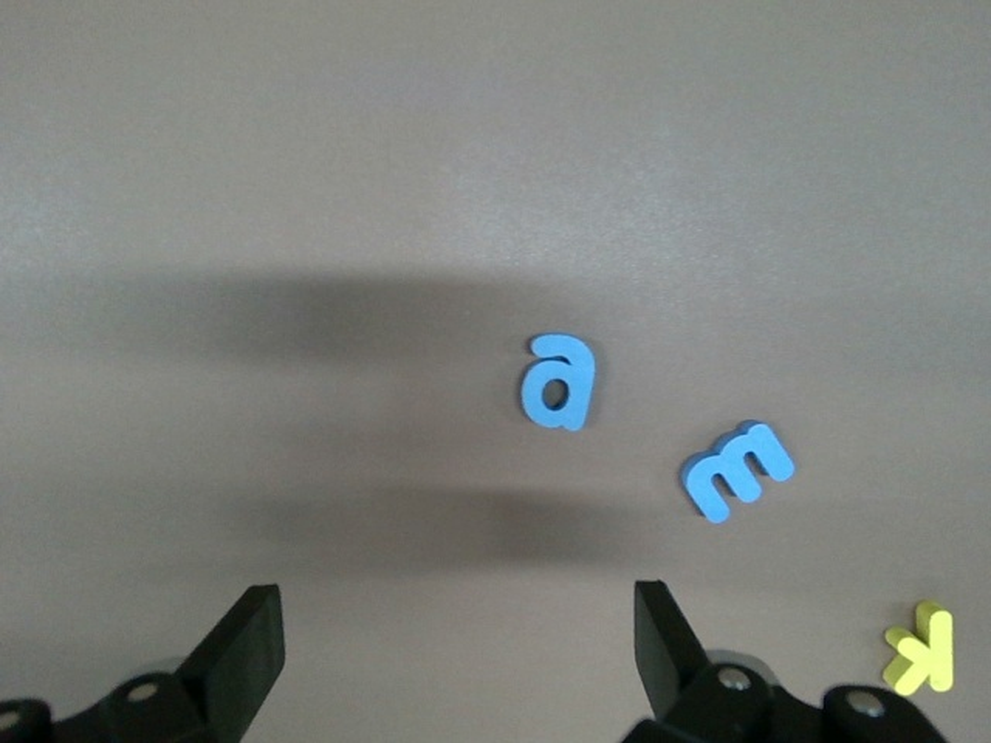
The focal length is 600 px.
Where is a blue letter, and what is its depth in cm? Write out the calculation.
Location: (569, 362)
Endpoints: (549, 425), (567, 336)
Size in the image = √((567 - 549)² + (425 - 336)²) = 91 px
Real size ≈ 3.2 cm
Depth = focal length · real size / size in the image = 600 · 3.2 / 91 = 21.1 cm
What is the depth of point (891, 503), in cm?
22.4
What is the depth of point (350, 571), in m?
0.225
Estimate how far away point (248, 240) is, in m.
0.207
